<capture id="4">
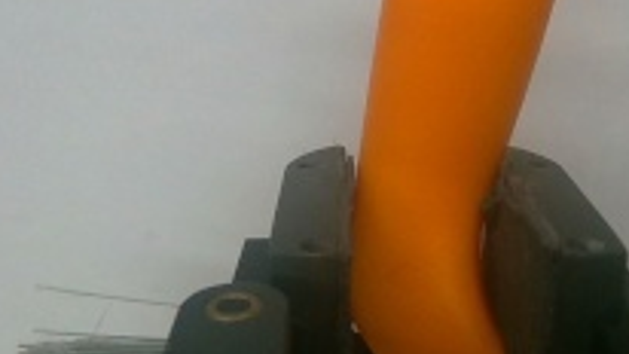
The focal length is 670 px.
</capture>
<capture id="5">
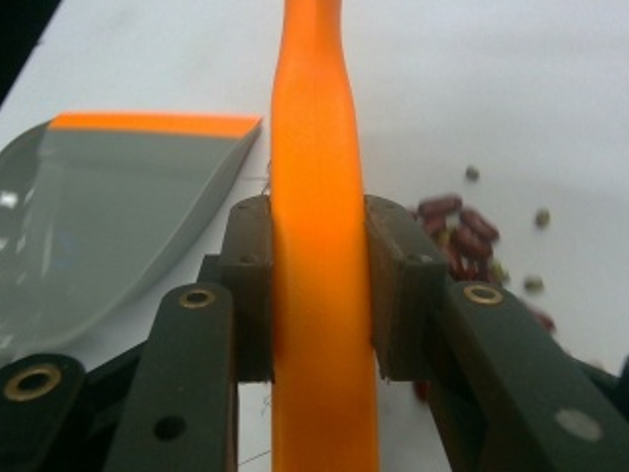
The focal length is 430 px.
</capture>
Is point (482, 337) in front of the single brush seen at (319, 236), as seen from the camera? yes
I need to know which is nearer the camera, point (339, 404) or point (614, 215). point (339, 404)
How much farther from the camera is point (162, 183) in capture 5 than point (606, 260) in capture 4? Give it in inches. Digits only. 6.4
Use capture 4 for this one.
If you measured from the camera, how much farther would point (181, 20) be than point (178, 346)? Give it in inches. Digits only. 5.1
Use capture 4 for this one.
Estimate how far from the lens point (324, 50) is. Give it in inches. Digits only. 7.0
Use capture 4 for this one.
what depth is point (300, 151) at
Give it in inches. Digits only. 6.5
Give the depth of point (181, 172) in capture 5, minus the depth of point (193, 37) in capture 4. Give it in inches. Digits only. 1.5
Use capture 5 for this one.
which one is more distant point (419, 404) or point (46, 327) point (46, 327)
